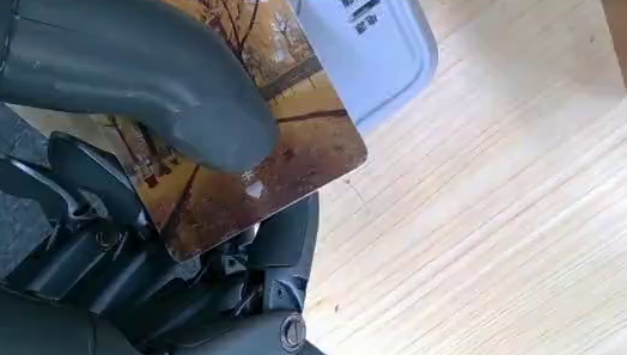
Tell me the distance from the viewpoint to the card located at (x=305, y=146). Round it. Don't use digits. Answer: thirteen centimetres
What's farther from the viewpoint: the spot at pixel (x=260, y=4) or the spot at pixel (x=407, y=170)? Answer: the spot at pixel (x=407, y=170)
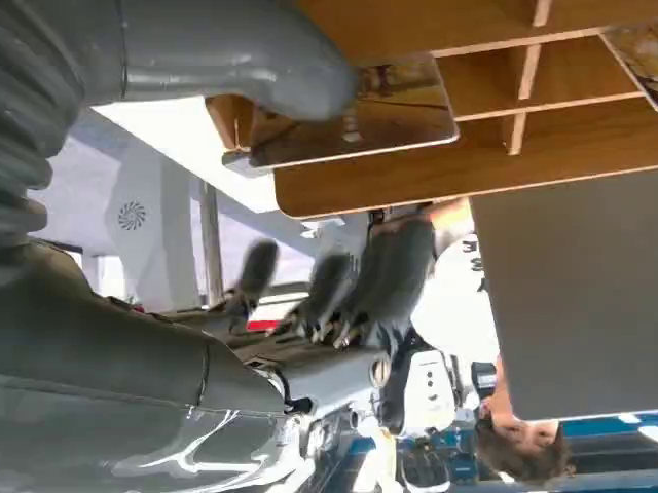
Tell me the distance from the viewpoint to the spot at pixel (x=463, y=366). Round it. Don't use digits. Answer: two hundred twenty centimetres
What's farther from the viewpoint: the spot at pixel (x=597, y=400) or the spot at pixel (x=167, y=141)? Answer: the spot at pixel (x=167, y=141)
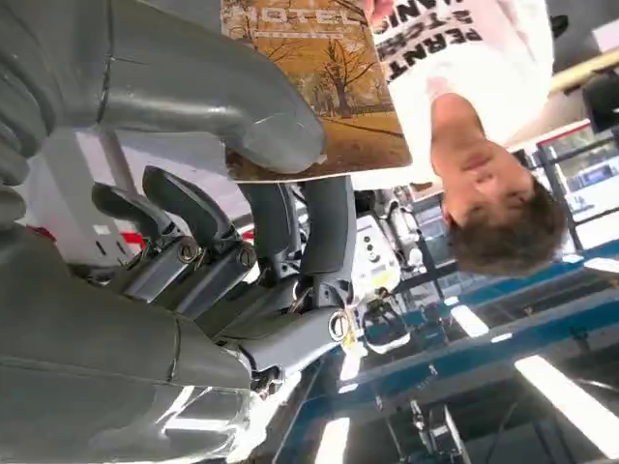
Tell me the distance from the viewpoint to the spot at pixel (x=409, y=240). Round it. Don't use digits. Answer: two hundred fourteen centimetres
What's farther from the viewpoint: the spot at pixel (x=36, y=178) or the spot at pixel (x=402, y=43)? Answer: the spot at pixel (x=36, y=178)
